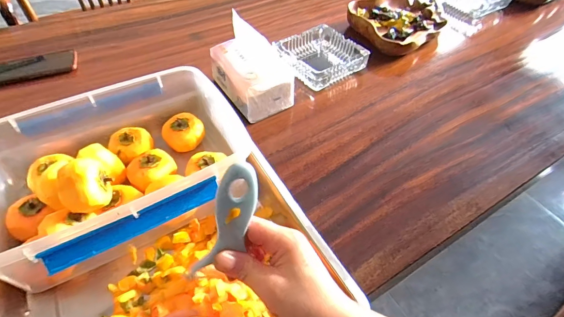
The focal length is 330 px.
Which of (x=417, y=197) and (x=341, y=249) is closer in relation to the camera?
(x=341, y=249)

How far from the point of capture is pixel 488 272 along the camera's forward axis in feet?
3.98

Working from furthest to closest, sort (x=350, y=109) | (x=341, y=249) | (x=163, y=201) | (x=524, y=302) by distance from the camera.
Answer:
(x=524, y=302) > (x=350, y=109) > (x=341, y=249) > (x=163, y=201)

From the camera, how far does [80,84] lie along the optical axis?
2.168 ft

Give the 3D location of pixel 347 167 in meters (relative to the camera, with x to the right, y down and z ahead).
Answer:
(0.105, 0.015, 0.524)

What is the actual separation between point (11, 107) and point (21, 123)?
0.809ft

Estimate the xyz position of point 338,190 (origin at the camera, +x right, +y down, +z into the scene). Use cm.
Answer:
(8.7, 4.7, 49.6)

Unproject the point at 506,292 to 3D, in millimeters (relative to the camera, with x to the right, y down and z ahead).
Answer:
(816, 482, 1188)

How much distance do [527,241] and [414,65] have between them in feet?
3.36

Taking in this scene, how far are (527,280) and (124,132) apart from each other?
145.4 cm

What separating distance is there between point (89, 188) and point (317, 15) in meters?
0.73

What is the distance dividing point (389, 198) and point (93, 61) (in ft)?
2.13

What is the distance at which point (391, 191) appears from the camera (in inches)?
19.46

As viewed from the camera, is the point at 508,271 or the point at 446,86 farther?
the point at 508,271

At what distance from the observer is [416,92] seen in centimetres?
65.8

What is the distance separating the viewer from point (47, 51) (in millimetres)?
701

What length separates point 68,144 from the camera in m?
0.52

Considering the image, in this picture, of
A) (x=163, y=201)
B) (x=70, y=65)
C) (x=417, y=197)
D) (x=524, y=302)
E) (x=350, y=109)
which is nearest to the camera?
(x=163, y=201)

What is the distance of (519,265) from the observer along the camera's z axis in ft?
4.09

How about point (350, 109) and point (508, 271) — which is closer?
point (350, 109)

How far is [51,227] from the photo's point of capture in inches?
13.93

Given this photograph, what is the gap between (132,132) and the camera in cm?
49.0

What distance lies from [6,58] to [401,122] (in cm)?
80.4
